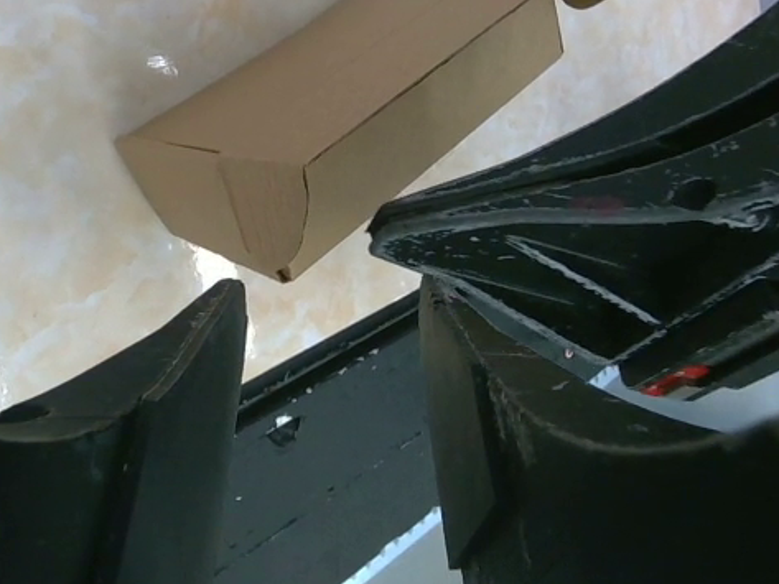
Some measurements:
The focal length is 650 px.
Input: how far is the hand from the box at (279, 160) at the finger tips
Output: I estimate 4.6 cm.
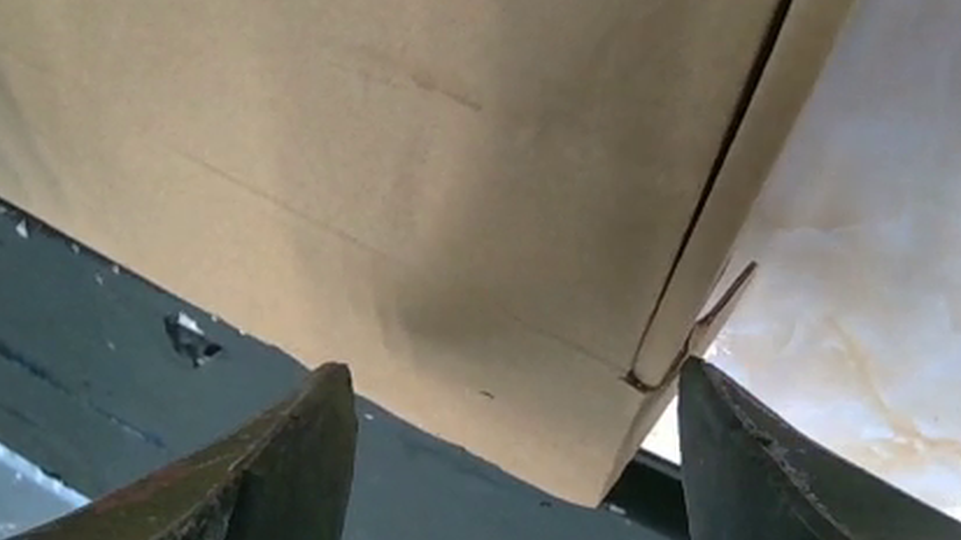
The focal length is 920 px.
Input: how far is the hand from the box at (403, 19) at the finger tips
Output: I estimate 6.3 cm.
